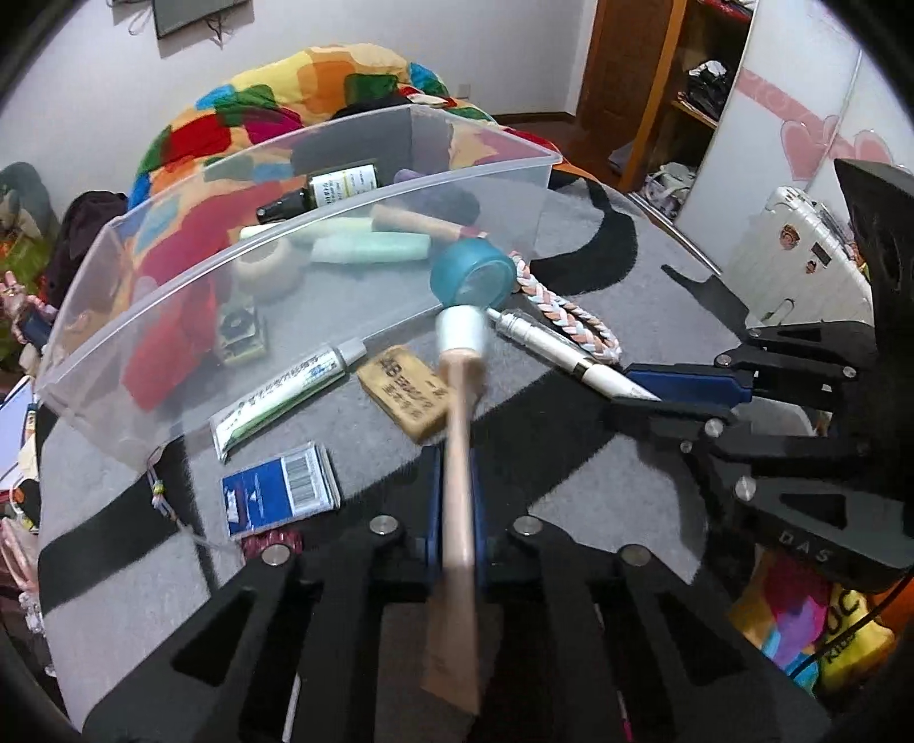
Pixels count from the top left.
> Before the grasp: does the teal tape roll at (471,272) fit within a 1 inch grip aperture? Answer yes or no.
No
